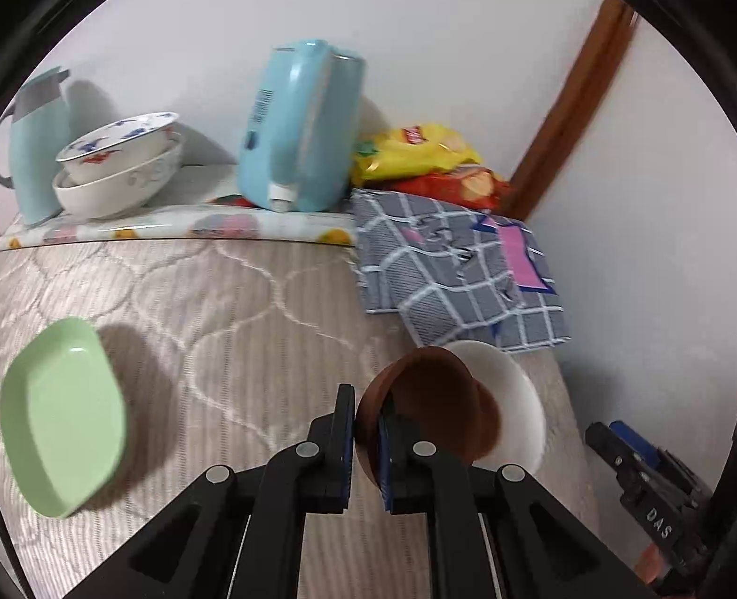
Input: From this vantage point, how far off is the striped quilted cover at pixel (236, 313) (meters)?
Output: 0.24 m
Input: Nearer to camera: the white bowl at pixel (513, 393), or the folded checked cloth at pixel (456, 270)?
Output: the white bowl
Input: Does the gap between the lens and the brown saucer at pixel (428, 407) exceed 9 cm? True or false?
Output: true
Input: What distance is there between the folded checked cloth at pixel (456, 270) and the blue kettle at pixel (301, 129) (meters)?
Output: 0.21 m
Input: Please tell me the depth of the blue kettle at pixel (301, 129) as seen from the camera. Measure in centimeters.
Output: 21 cm
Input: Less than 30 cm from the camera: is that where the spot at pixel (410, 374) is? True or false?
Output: true
